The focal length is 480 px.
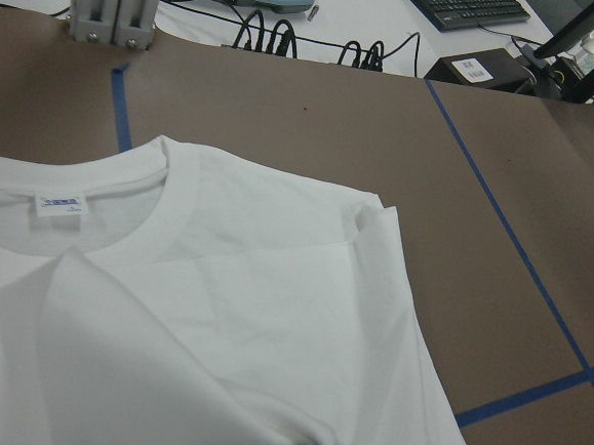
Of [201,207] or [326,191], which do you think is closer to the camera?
[201,207]

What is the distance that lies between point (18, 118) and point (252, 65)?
0.236 m

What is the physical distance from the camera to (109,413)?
21.7 centimetres

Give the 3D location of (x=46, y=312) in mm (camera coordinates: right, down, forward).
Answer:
(-117, 42, 222)

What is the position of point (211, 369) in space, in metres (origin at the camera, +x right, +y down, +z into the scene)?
(-0.055, 0.094, 0.306)

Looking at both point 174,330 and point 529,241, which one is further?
point 529,241

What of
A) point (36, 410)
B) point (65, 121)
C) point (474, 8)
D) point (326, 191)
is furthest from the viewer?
point (474, 8)

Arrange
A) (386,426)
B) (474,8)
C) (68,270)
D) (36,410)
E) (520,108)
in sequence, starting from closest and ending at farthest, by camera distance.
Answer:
(68,270) < (36,410) < (386,426) < (520,108) < (474,8)

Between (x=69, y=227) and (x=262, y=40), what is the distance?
398mm

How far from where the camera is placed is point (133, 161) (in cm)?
36.8

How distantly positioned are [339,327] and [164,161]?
7.47 inches

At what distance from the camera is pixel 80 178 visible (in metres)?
0.342

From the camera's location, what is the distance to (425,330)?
0.402 meters

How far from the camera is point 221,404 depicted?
0.196 m

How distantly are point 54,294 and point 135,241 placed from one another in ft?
0.368

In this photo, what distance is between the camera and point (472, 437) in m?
0.363

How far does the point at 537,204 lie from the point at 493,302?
195 millimetres

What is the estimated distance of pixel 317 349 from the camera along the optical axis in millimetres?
348

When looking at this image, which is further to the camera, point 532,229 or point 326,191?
point 532,229

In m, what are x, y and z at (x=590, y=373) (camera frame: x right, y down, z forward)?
(0.282, 0.145, 0.458)

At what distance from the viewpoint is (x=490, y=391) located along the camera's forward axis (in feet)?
1.295

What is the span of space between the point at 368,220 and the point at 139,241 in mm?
196

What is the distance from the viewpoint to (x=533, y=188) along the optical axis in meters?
0.605
